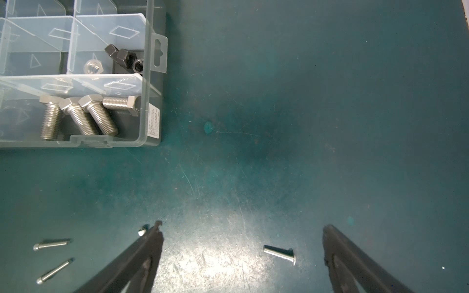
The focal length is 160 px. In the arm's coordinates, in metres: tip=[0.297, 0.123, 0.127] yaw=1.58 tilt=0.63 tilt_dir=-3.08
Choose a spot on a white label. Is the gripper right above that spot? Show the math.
White label: at (154, 111)
Where the gripper would land: (242, 199)
Error right in the image ≈ -0.104 m
Error up in the image ≈ 0.100 m
Image right, in the arm's axes = (cos(yaw), sin(yaw)) = (cos(1.58), sin(1.58)) = (-0.009, 1.000)
Image up, in the arm's axes = (-sin(yaw), cos(yaw)) = (-1.000, -0.009)
Move = error right × image right + error up × image up = -0.104 × (-0.009, 1.000) + 0.100 × (-1.000, -0.009) = (-0.099, -0.105) m
Target = tip + move = (0.297, 0.123) + (-0.099, -0.105) = (0.198, 0.018) m
Distance to move = √((-0.099)² + (-0.105)²) = 0.144 m
Lined up (within 0.02 m)? 0.144 ≥ 0.02, so no
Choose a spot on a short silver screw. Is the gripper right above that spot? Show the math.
Short silver screw: at (90, 102)
Where the gripper would land: (242, 199)
Error right in the image ≈ -0.184 m
Error up in the image ≈ 0.112 m
Image right, in the arm's axes = (cos(yaw), sin(yaw)) = (cos(1.58), sin(1.58)) = (-0.009, 1.000)
Image up, in the arm's axes = (-sin(yaw), cos(yaw)) = (-1.000, -0.009)
Move = error right × image right + error up × image up = -0.184 × (-0.009, 1.000) + 0.112 × (-1.000, -0.009) = (-0.110, -0.185) m
Target = tip + move = (0.297, 0.123) + (-0.110, -0.185) = (0.187, -0.062) m
Distance to move = √((-0.110)² + (-0.185)²) = 0.215 m
Lined up (within 0.02 m)? 0.215 ≥ 0.02, so no
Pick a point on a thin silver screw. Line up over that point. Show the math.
Thin silver screw: at (70, 107)
Where the gripper would land: (242, 199)
Error right in the image ≈ -0.208 m
Error up in the image ≈ 0.107 m
Image right, in the arm's axes = (cos(yaw), sin(yaw)) = (cos(1.58), sin(1.58)) = (-0.009, 1.000)
Image up, in the arm's axes = (-sin(yaw), cos(yaw)) = (-1.000, -0.009)
Move = error right × image right + error up × image up = -0.208 × (-0.009, 1.000) + 0.107 × (-1.000, -0.009) = (-0.105, -0.209) m
Target = tip + move = (0.297, 0.123) + (-0.105, -0.209) = (0.192, -0.086) m
Distance to move = √((-0.105)² + (-0.209)²) = 0.234 m
Already lined up (within 0.02 m)? 0.234 ≥ 0.02, so no
